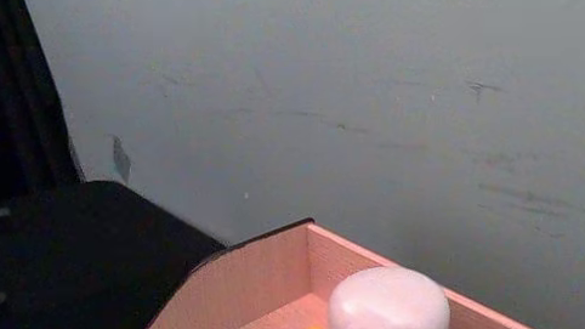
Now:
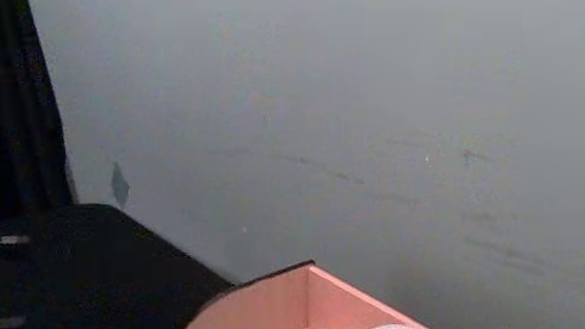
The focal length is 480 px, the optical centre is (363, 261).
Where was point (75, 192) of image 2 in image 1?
[81, 171]
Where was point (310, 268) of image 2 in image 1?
[308, 227]
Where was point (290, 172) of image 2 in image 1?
[288, 128]
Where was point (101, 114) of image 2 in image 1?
[96, 86]
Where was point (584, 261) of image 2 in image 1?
out of view
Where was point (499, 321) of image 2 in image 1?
[521, 275]
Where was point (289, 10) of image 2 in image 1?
out of view
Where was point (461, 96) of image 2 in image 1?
[469, 18]
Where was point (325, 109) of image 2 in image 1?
[320, 52]
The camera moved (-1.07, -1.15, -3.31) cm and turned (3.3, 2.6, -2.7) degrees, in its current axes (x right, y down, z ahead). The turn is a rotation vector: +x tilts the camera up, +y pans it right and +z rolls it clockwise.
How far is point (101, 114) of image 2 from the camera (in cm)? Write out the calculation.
Same point in image 1: (96, 86)
Lens distortion: small
Corrected for the turn = (96, 86) rotated by (-3.3, -2.6, 2.7) degrees = (81, 100)
Disparity in x = 81 − 101 = -20 px
Pixels from centre = 81 − 363 = -282 px
Depth = (focal length × move right − pixels from centre × move ahead) ÷ disparity = (480 × (-1.07) − (-282) × (-3.31)) ÷ (-20) = (-513.6 − 933.42) ÷ (-20) = -1447.02 ÷ (-20) = 72.4 cm
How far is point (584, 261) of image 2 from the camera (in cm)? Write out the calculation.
Same point in image 1: out of view, so can't triangulate
Estimated depth ≈ 29.7 cm
